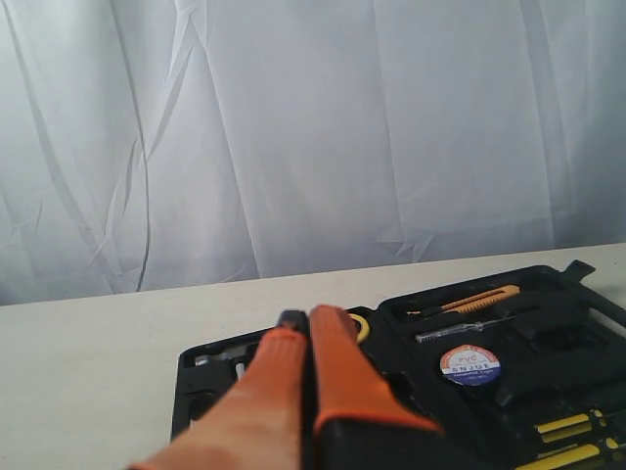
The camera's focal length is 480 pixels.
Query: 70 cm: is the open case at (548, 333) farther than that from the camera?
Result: no
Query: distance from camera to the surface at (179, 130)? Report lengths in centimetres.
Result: 74.2
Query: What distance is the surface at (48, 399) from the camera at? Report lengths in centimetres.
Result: 49.2
